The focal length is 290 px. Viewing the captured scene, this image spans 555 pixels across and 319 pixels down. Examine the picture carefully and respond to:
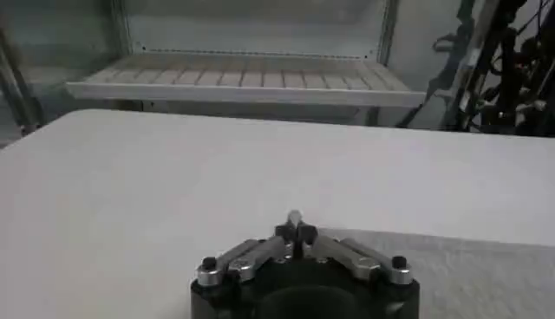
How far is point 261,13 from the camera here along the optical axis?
93.3 centimetres

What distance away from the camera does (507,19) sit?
75.8cm
